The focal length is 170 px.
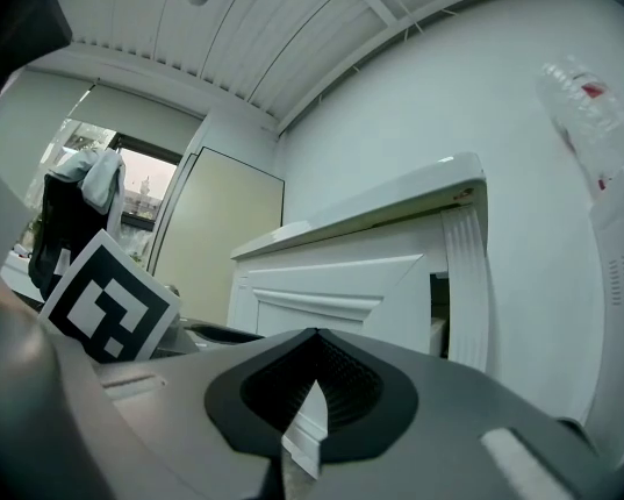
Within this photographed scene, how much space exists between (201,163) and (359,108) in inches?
54.29

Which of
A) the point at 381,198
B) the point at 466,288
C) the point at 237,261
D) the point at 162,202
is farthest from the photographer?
the point at 162,202

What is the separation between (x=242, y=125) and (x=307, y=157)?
1.215 metres

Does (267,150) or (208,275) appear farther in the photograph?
(267,150)

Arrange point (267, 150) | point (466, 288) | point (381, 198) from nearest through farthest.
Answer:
1. point (466, 288)
2. point (381, 198)
3. point (267, 150)

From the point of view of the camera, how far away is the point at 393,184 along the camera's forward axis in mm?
239

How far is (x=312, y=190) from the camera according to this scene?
1.372m

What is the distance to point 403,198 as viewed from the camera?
0.221 m

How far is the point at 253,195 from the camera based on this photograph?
154.7cm

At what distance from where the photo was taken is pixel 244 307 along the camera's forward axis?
698 millimetres

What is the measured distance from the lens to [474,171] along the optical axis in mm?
149

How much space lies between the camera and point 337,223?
12.84 inches

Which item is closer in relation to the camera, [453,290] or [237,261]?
[453,290]

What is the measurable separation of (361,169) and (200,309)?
1340mm

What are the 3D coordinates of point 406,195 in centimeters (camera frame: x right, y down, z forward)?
(13.1, -7.6, 22.0)

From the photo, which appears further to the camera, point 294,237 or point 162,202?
point 162,202

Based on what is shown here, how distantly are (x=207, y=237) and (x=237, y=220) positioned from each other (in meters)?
0.292

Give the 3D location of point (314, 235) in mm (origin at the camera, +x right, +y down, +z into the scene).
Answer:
(5, -33, 399)

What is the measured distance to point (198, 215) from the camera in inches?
46.00

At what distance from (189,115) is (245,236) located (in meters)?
1.974

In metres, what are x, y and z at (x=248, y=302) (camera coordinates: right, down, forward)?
(-0.259, 0.213, 0.677)

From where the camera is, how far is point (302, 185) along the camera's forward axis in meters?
1.509

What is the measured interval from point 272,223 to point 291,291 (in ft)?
3.999
